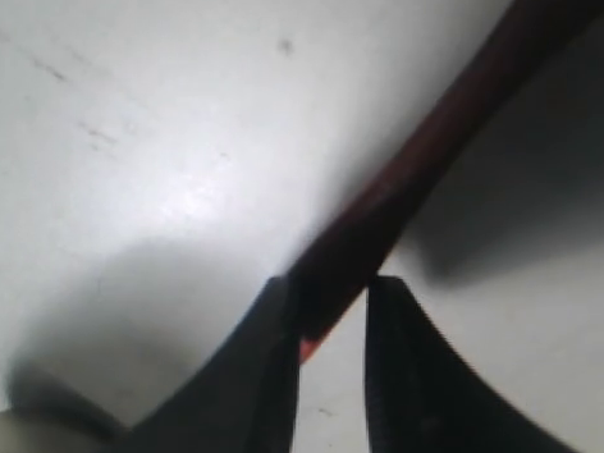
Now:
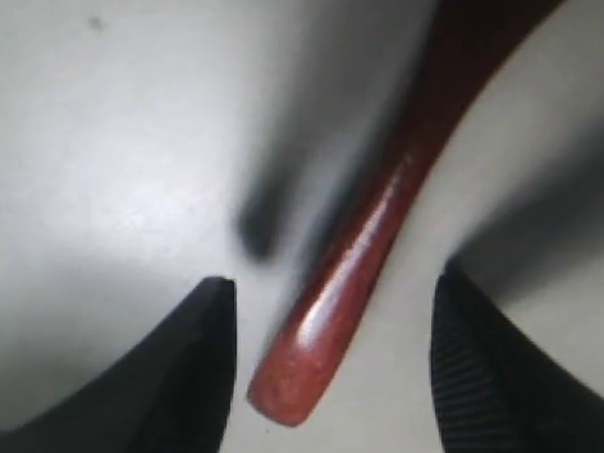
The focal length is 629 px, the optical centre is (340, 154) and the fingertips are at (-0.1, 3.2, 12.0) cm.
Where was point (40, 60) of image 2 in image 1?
[223, 69]
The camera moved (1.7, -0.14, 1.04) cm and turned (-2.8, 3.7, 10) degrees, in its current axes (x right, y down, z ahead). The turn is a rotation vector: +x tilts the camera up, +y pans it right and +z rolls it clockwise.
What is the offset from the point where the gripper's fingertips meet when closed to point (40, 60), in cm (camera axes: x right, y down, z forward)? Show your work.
Match in image 1: (223, 69)
Lens distortion: small
With the camera's turn undone = (223, 69) rotated by (2.8, -3.7, -10) degrees = (164, 62)
Shift in x = 164 - 40 = 124 px
Pixels from centre = 164 - 340 = -176 px
Depth = (focal length × move right - pixels from centre × move ahead) / shift = (629 × 1.7 - (-176) × 1.04) / 124 = (1069.3 - (-183.04)) / 124 = 1252.34 / 124 = 10.1 cm
Right of the camera = (x - centre x) × depth / focal length = (40 - 340) × 10.1 / 629 = -4.8 cm
Down from the camera = (y - centre y) × depth / focal length = (60 - 154) × 10.1 / 629 = -1.5 cm
From the fingertips = (right, down, depth) - fingertips = (-4.8, -1.5, 10.1) - (-0.1, 3.2, 12.0) = (-4.7, -4.7, -1.9) cm
If I closed now, would that point be between the fingertips? no
